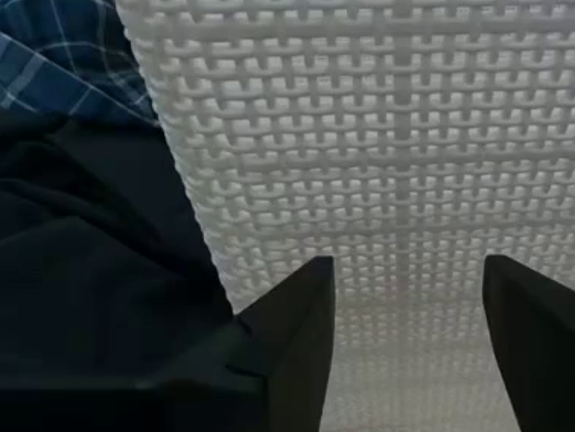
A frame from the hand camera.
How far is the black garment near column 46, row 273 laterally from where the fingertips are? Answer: Looks like 0.124 meters left.
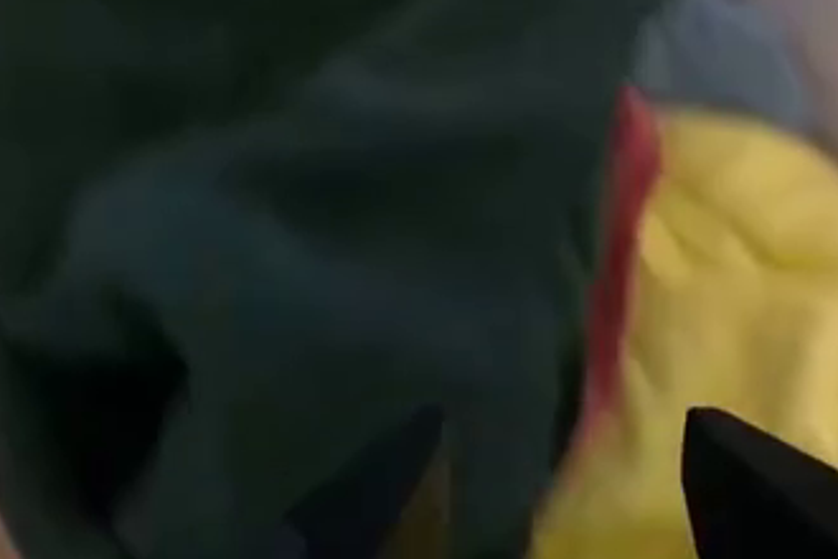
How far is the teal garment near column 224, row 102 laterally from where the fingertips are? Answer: Looks like 0.095 meters left.
